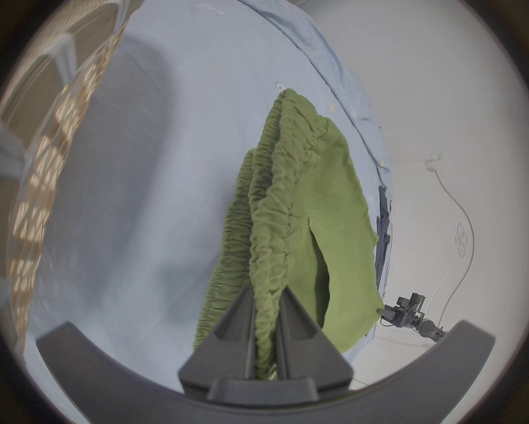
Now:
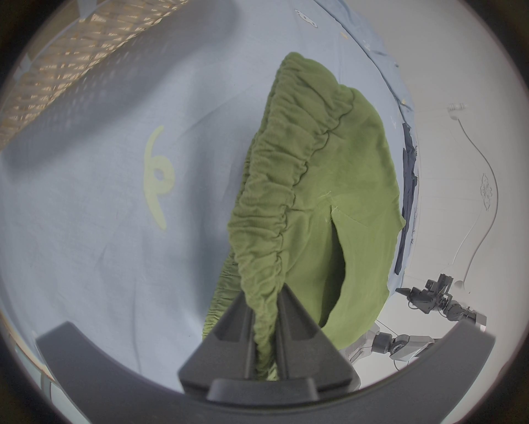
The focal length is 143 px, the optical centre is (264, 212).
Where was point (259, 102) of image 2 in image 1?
[189, 311]
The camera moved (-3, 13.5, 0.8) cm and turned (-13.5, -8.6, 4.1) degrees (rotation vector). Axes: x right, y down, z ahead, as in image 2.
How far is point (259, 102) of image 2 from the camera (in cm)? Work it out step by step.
Same point in image 1: (189, 311)
Lens distortion: too large to triangulate
Estimated depth ≈ 9.3 cm
